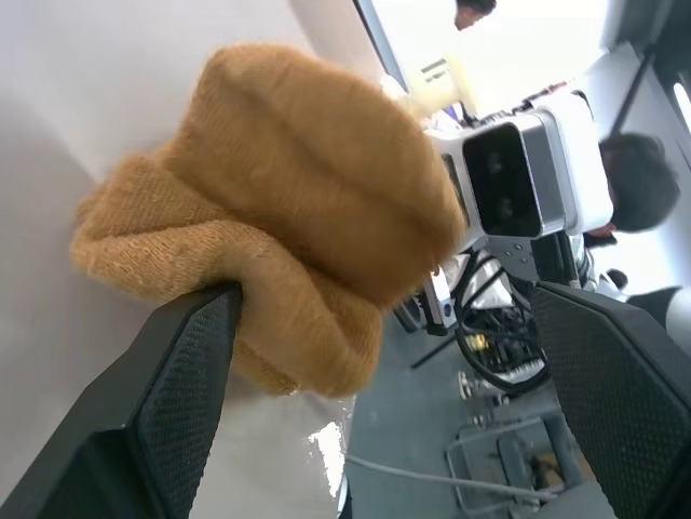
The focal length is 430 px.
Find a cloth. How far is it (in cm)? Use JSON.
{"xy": [298, 188], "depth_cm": 10.7}
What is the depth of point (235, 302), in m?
0.095
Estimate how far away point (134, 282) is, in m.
0.090
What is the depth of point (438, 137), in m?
0.186
